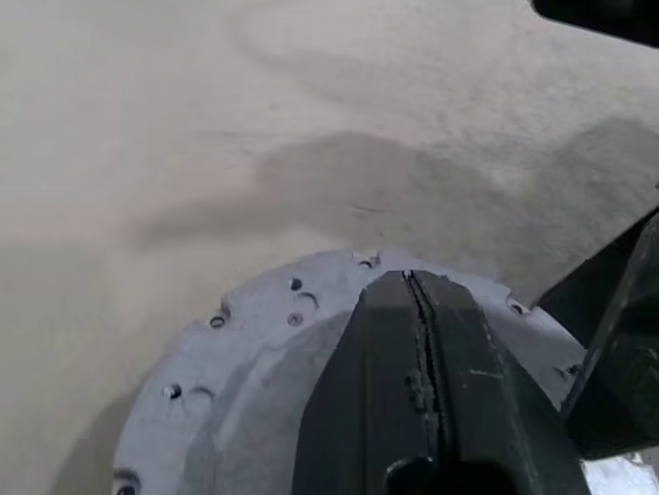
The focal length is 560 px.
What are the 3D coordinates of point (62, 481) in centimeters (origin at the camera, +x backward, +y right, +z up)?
(-11.3, -5.4, -4.7)

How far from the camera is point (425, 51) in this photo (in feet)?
0.76

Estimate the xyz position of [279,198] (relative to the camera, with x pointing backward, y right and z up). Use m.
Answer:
(-0.171, -0.015, 0.015)

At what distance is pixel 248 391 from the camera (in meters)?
0.10

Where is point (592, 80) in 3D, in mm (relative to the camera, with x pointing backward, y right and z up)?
(-230, 114, 72)

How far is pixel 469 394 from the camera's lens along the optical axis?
6.3 cm

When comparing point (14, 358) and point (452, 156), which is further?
point (452, 156)

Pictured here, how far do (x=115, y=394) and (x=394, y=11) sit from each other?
0.675ft

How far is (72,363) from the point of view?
13.1 cm

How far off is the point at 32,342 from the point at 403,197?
110 millimetres

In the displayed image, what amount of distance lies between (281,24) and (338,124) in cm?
6.9

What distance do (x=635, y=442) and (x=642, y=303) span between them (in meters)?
0.02

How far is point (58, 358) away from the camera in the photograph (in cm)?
13.1

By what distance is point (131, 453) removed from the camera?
0.286 feet

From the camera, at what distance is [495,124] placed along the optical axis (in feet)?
0.67

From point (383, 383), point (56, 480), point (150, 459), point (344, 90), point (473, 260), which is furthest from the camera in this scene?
point (344, 90)

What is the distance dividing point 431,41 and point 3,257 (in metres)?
0.18

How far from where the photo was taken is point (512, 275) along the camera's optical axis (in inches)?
6.26

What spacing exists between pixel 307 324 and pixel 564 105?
0.542 feet

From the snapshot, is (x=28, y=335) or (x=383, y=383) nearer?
(x=383, y=383)

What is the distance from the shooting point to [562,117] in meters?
0.21

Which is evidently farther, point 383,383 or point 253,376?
point 253,376

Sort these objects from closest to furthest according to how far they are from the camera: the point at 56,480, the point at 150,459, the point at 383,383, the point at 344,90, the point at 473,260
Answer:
1. the point at 383,383
2. the point at 150,459
3. the point at 56,480
4. the point at 473,260
5. the point at 344,90
